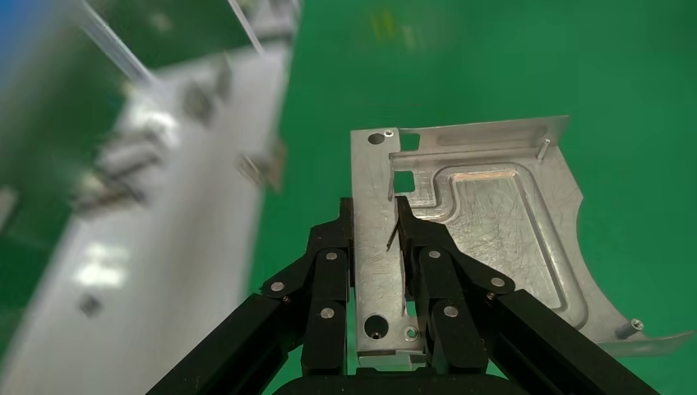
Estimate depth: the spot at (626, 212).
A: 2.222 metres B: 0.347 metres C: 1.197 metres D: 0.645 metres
B
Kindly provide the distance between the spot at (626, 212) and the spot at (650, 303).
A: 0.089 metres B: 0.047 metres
A
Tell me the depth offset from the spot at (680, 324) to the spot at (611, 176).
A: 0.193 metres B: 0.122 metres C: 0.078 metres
C
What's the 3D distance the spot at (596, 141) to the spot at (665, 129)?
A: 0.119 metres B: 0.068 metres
B
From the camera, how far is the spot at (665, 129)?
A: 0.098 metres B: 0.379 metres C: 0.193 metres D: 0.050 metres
B
